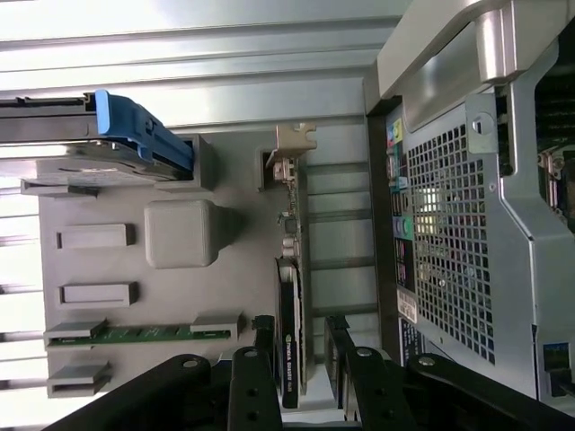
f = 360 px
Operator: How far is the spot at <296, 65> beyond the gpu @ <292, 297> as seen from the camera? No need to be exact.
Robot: 81 mm
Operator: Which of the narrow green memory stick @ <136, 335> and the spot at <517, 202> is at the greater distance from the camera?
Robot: The narrow green memory stick @ <136, 335>
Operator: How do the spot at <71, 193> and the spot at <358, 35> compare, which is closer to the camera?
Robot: The spot at <71, 193>
